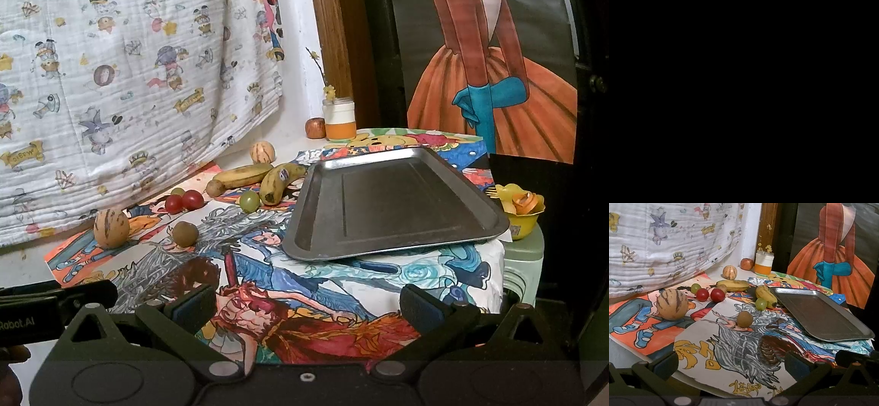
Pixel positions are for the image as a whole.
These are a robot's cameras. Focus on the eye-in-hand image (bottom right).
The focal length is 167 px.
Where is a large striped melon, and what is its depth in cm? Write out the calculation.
Pixel: (672, 304)
Endpoints: (670, 320), (674, 288)
Apparent span = √((674 − 670)² + (320 − 288)²) = 32 px
True span ≈ 5.0 cm
Distance = focal length × true span ÷ apparent span = 167 × 5.0 ÷ 32 = 26.1 cm
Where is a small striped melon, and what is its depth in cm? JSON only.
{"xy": [729, 272], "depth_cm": 56.1}
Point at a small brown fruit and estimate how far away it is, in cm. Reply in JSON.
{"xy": [744, 319], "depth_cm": 27.0}
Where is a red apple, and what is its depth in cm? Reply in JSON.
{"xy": [747, 264], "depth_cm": 77.0}
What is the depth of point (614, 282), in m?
0.224
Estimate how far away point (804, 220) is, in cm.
83.1
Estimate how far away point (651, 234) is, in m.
0.256
